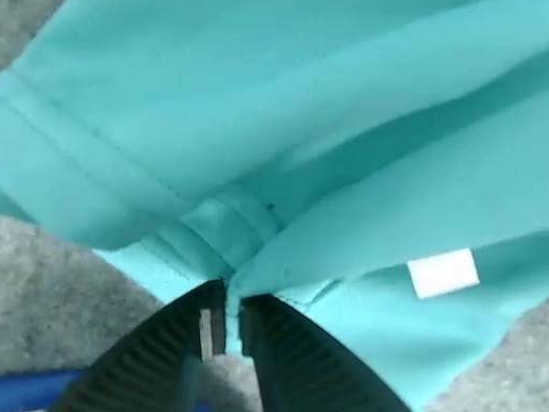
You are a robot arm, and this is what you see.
Input: Find the distance between the point at 184,48 and the point at 240,269. Report lengths in centimeters. Number only.
Output: 5.7
Input: Give me the range from the camera to the point at 248,344. Report lengths in centimeters. Number only.
Output: 11.7
Input: Am I right that the point at 240,269 is closer to the camera than the point at 546,346, or not? Write 1 for yes and 0 for no.
Output: 1
Input: Depth reading at the point at 188,73, in centimeters? Number only.
Output: 11.1
Input: Please tell me the depth of the point at 15,168 as seen from the camera. Report lengths in centimeters. Number only.
Output: 10.9
Input: How much distance separates the camera from the point at 184,48, in centimeters? Number only.
Output: 11.0
Input: Depth reading at the point at 181,68, in centimeters? Number only.
Output: 11.1
